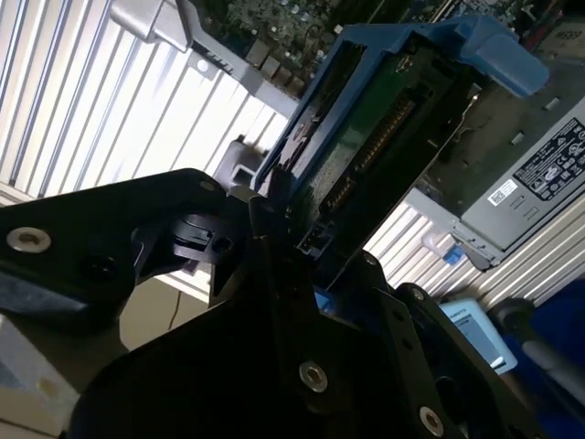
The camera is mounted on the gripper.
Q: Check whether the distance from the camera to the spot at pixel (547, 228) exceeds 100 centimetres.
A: nope
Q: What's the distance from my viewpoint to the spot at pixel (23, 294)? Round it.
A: 6 centimetres
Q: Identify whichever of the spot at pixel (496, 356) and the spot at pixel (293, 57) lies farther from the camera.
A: the spot at pixel (496, 356)
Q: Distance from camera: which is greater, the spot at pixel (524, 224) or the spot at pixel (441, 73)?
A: the spot at pixel (524, 224)
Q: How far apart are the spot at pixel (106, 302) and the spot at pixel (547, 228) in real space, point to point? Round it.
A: 64 centimetres
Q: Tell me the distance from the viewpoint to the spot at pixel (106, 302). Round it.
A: 6 centimetres
